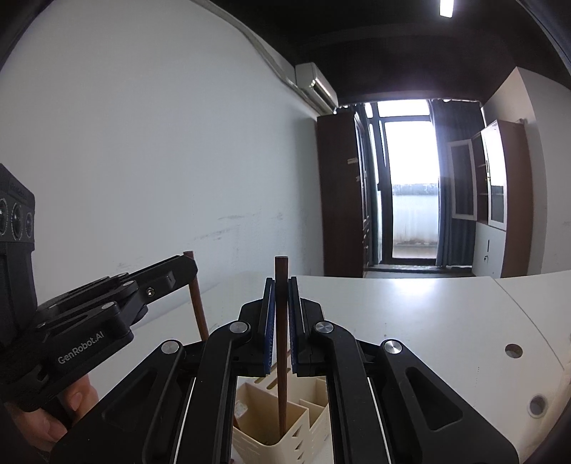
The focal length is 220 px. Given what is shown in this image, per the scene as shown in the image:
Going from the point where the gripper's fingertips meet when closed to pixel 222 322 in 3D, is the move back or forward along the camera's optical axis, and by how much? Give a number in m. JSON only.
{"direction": "forward", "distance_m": 0.458}

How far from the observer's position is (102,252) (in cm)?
50.3

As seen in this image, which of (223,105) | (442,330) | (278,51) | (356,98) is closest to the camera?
(442,330)

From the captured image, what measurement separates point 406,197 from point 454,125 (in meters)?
1.25

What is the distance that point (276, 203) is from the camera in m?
1.42

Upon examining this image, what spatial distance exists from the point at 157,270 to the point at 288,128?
5.560 feet

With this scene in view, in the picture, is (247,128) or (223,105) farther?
(247,128)

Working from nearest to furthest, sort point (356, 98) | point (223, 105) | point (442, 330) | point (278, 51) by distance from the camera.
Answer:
point (442, 330) → point (223, 105) → point (278, 51) → point (356, 98)

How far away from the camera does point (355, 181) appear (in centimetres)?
196.7

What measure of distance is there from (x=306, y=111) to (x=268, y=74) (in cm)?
65.5

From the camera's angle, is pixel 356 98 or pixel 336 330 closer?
pixel 336 330

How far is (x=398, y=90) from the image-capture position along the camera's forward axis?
206.4 centimetres

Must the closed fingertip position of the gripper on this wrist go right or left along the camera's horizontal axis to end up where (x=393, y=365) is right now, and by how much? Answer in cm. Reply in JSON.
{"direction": "right", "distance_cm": 3.3}

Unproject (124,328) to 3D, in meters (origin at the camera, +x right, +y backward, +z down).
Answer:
(-0.063, -0.064, 0.037)

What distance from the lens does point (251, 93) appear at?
114.9 centimetres

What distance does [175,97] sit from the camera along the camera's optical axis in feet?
2.27

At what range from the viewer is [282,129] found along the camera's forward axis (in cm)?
149.0

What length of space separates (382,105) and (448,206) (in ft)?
5.46

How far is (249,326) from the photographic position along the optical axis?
7.8 cm

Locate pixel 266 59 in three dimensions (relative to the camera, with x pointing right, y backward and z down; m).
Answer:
(-0.139, -1.246, -1.309)

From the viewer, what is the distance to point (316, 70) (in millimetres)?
1628

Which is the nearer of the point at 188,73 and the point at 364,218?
the point at 188,73

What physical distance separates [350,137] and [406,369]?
216.8 centimetres

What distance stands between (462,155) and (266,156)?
236.7 centimetres

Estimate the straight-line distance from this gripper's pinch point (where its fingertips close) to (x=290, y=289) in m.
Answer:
0.02

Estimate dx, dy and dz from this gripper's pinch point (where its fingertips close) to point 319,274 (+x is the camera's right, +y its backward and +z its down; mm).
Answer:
(342, -2022, 358)

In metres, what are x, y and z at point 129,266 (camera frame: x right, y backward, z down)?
(-0.513, -0.589, 0.105)
